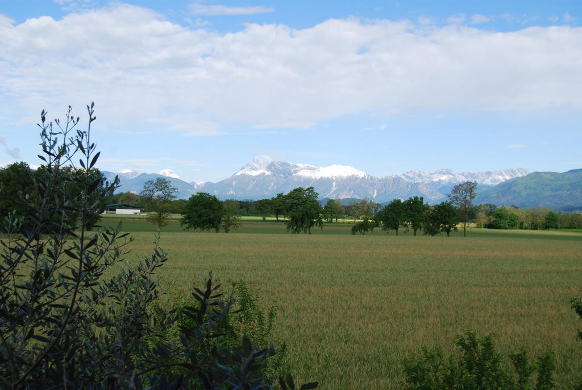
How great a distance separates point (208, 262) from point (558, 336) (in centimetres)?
2527

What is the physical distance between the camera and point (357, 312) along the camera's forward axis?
1681 centimetres

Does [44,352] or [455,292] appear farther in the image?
[455,292]

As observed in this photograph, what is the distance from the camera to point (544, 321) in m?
15.9

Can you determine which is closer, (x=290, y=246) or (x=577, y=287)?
(x=577, y=287)

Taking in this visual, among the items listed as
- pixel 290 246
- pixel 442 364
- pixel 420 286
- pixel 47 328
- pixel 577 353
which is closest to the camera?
pixel 47 328

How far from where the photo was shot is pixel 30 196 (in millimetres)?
3229

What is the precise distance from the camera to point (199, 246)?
51375 millimetres

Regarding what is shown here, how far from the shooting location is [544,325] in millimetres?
15258

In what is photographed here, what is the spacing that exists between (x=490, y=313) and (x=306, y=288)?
8720 millimetres

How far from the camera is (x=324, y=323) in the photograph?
14641 mm

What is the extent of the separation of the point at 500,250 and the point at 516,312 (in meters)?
40.9

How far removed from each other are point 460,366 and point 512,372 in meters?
3.82

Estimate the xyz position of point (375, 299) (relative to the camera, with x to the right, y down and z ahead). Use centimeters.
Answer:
(367, 453, 2022)

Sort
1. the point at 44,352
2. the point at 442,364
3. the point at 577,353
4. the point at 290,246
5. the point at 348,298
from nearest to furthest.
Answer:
1. the point at 44,352
2. the point at 442,364
3. the point at 577,353
4. the point at 348,298
5. the point at 290,246

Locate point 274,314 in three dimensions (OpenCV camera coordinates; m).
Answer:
(-0.32, 2.37, 9.23)

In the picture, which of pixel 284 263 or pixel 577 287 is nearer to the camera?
pixel 577 287

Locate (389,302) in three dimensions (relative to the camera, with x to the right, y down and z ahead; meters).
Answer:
(4.14, 4.48, 19.50)

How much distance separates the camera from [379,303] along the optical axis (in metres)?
19.0

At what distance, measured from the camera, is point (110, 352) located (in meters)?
3.02

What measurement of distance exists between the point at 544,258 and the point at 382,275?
24.8 m

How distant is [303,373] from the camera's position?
938 centimetres

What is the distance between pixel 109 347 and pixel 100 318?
655mm
